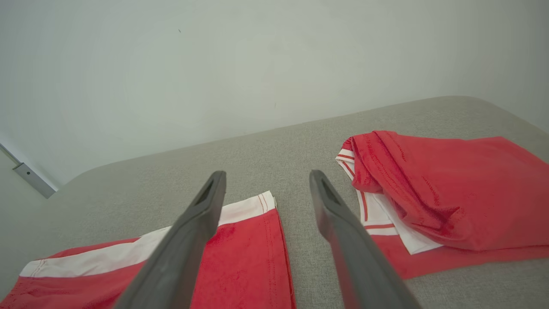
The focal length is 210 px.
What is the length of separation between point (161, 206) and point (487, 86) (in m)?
0.785

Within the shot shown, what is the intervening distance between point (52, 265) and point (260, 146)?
1.073 feet

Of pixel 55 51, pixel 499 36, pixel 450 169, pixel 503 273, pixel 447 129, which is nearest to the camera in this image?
pixel 503 273

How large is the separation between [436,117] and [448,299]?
29.7 centimetres

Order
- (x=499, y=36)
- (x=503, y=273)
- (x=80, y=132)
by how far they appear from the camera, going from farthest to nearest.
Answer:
(x=80, y=132) → (x=499, y=36) → (x=503, y=273)

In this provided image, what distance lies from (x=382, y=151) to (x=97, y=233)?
0.424 meters

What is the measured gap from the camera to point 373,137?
255mm

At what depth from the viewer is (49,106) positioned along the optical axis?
660mm

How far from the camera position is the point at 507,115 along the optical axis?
327mm

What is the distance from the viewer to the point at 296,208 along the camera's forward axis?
0.844 feet

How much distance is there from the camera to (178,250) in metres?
0.064

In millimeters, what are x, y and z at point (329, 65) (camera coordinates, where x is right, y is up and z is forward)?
(139, 221, 518)

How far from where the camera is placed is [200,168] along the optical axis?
1.267ft

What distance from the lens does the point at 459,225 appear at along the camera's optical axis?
0.513 ft

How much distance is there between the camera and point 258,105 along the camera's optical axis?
1.958 ft

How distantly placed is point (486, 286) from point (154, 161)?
1.838 feet

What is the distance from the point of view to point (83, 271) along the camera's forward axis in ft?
0.761

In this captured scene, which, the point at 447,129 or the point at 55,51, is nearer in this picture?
the point at 447,129

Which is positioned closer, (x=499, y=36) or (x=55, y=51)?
(x=499, y=36)

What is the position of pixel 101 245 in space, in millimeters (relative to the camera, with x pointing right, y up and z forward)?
(-214, -114, 254)

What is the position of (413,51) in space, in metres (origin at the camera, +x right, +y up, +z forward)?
(0.330, 0.243, 0.484)

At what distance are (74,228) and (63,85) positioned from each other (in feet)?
1.732

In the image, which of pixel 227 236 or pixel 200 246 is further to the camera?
pixel 227 236
